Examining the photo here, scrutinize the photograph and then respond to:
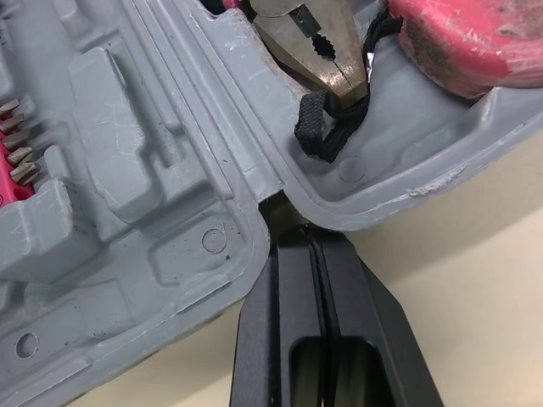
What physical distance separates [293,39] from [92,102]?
0.232 feet

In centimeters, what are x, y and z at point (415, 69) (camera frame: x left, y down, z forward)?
(-4.3, -4.0, 9.9)

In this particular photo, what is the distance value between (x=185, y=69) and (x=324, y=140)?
0.170 feet

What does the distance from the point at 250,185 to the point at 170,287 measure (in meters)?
0.041

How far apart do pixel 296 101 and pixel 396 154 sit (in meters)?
0.033

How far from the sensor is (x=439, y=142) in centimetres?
9.2

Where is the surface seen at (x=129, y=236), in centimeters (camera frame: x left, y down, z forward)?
(4.6, 1.1, 10.6)

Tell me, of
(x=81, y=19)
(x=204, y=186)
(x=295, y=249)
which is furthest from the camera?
(x=81, y=19)

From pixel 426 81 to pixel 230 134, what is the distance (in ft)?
0.197

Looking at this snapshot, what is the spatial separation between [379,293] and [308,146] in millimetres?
39

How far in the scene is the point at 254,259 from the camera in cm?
8.4

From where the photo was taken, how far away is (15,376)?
0.105 metres

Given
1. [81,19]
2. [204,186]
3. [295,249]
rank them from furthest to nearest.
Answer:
1. [81,19]
2. [204,186]
3. [295,249]

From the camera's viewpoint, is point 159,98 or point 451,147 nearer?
point 451,147

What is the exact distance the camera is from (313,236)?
88 mm

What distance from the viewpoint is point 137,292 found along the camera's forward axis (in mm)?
103

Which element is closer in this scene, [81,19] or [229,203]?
[229,203]

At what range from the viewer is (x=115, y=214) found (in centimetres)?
10.1

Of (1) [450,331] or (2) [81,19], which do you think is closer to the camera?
(1) [450,331]

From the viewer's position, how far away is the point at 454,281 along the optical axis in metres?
0.093

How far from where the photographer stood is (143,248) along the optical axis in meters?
0.105

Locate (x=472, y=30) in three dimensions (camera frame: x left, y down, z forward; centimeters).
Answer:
(-5.1, -4.4, 8.4)

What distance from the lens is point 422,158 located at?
0.092 m
